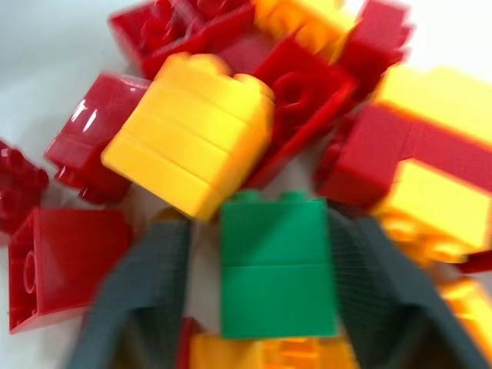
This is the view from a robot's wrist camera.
### Find the true width of the green block. Use meters. Format: JSON
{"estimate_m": 0.030}

### How far is the green block located from the yellow brick? Use meters. Format: JSON
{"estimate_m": 0.042}

### What depth does the camera see the yellow brick at? Use meters. Format: JSON
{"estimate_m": 0.082}

### Depth of the green block from the viewer? Use meters. Format: JSON
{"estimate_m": 0.084}

